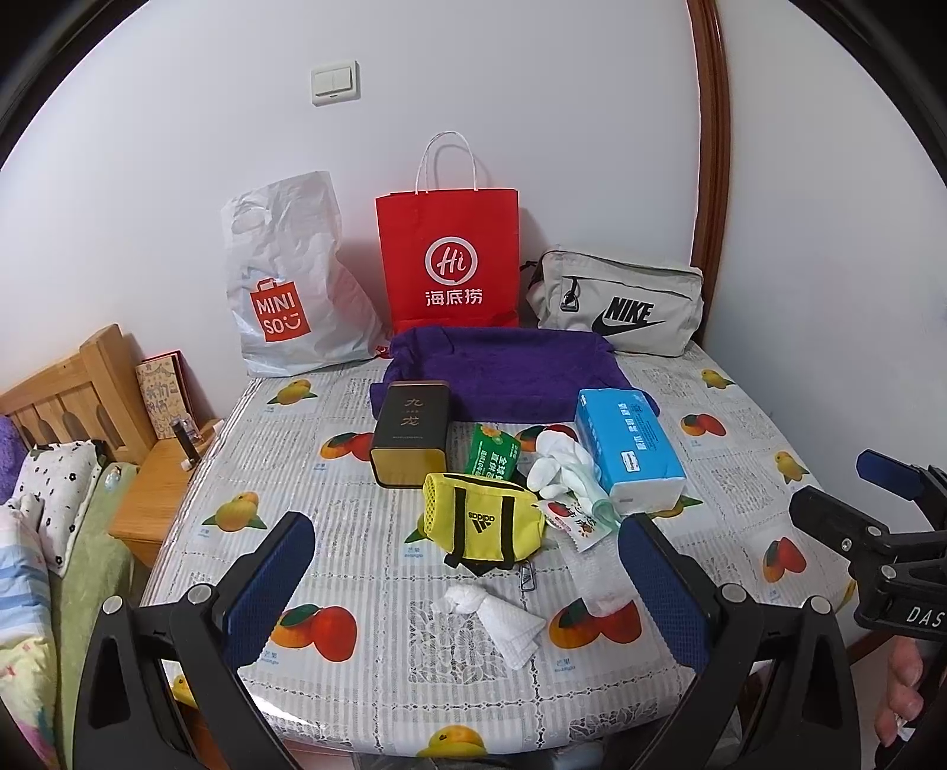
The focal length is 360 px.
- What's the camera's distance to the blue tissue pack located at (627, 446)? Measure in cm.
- The depth is 35.1 cm.
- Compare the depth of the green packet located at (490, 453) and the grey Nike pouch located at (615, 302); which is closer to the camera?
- The green packet sits closer.
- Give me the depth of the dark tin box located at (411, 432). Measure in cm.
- Looks like 37.1 cm.
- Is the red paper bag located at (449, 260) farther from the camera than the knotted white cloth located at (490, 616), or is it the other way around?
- the red paper bag
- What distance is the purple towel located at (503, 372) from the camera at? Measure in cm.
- Estimated at 56.7 cm.
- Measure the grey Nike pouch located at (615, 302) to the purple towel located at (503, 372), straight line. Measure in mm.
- Approximately 245 mm.
